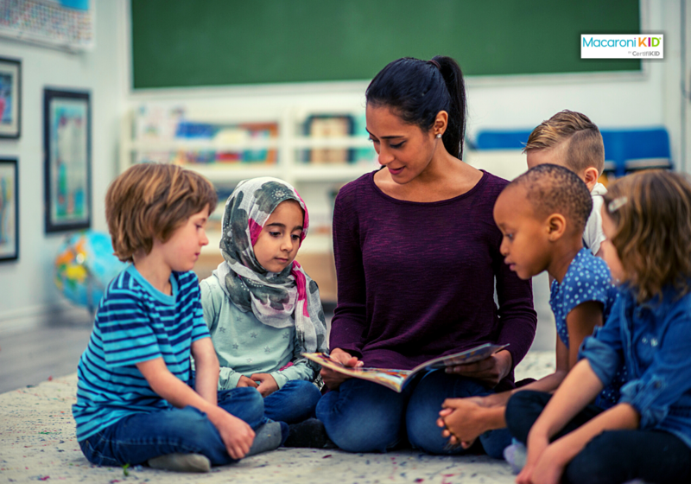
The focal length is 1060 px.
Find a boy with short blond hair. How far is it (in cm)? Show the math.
Location: (161, 340)
Endpoints: (150, 163), (171, 469)
Size in the image = √((171 − 150)² + (469 − 163)²) = 307 px
Real size ≈ 61.7 cm
Distance = focal length × real size / size in the image = 1060 × 61.7 / 307 = 213.0 cm
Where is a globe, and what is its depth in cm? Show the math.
Location: (85, 267)
Endpoints: (78, 304), (94, 231)
Size in the image = √((94 − 78)² + (304 − 231)²) = 75 px
Real size ≈ 31.6 cm
Distance = focal length × real size / size in the image = 1060 × 31.6 / 75 = 446.6 cm
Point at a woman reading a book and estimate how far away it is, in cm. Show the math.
Location: (420, 270)
Endpoints: (416, 447), (427, 63)
Size in the image = √((427 − 416)² + (447 − 63)²) = 384 px
Real size ≈ 82.6 cm
Distance = focal length × real size / size in the image = 1060 × 82.6 / 384 = 228.0 cm
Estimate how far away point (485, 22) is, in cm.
512.6
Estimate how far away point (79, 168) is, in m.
5.026
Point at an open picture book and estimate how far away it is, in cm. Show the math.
Location: (408, 374)
Endpoints: (302, 355), (508, 345)
Size in the image = √((508 − 302)² + (355 − 345)²) = 206 px
Real size ≈ 40.3 cm
Distance = focal length × real size / size in the image = 1060 × 40.3 / 206 = 207.4 cm
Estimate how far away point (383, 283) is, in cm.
230.4
